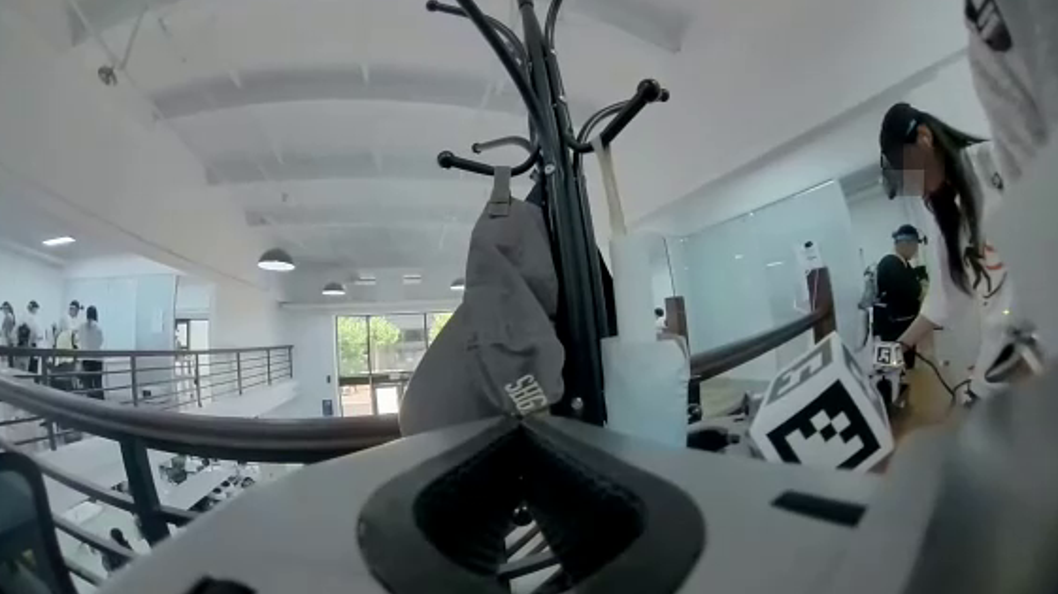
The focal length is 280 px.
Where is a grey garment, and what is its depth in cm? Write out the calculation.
Pixel: (495, 361)
Edge pixels: (455, 313), (563, 357)
Apparent size = sqrt((563 - 455)^2 + (357 - 313)^2) = 117 px
Actual size: about 9.3 cm
Depth = focal length * actual size / apparent size = 280 * 9.3 / 117 = 22.3 cm
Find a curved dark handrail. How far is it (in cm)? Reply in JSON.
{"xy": [298, 449], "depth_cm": 38.3}
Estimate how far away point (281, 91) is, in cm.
223.0
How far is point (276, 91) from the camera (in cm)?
220.8
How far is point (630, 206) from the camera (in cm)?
305.3
